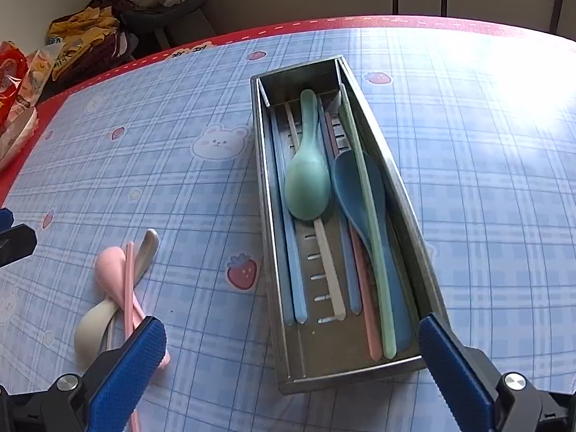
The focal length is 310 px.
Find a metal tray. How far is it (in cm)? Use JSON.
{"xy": [323, 351], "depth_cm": 19.5}
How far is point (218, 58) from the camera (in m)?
0.422
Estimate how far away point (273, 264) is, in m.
0.190
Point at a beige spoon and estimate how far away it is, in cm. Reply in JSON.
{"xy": [92, 326], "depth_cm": 23.0}
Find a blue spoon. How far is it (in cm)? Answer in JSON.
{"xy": [343, 170], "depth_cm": 23.2}
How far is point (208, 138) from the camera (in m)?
0.328
